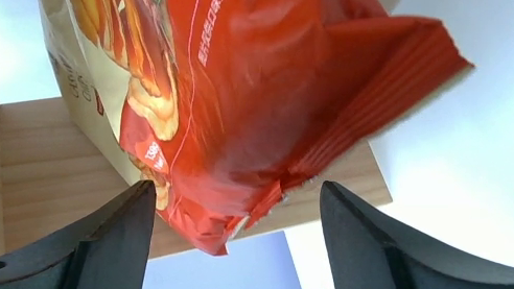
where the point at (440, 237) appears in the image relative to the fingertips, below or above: below
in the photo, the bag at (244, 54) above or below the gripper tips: above
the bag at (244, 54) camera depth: 103 mm
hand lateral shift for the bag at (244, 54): 3 mm to the right
